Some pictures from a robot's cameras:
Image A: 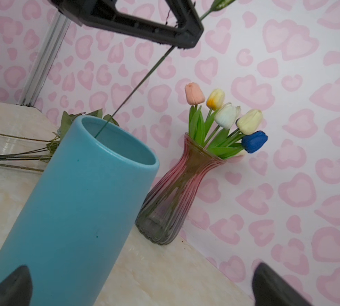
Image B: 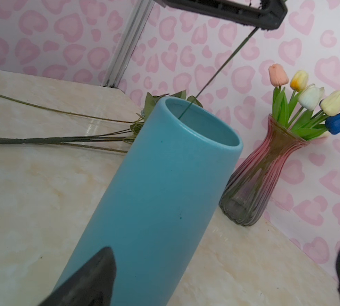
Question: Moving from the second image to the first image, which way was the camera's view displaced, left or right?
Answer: right

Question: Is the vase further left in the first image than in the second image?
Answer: yes

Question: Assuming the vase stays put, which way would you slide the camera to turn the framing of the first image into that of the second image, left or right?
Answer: left

